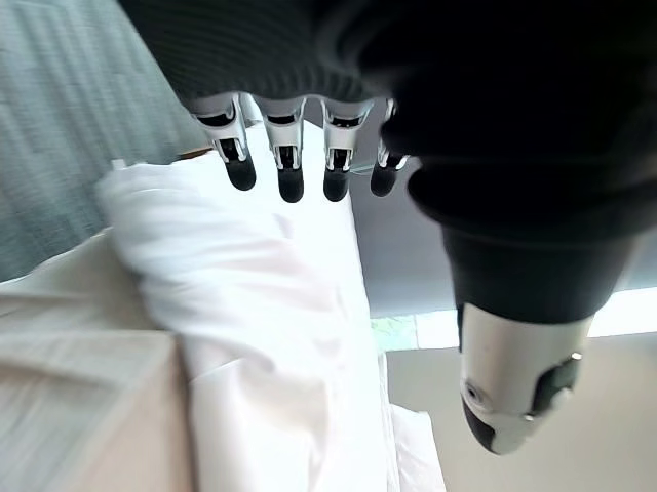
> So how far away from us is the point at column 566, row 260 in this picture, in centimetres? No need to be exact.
Depth: 6 centimetres.
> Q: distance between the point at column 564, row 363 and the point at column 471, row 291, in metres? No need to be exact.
I'd say 0.03 metres.
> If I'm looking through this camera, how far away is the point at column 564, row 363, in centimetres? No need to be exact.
Its depth is about 8 centimetres.
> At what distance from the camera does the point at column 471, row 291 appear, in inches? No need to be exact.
About 3 inches.
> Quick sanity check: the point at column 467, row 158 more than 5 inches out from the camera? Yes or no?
No
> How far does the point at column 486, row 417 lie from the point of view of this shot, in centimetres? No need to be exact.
Roughly 10 centimetres from the viewpoint.
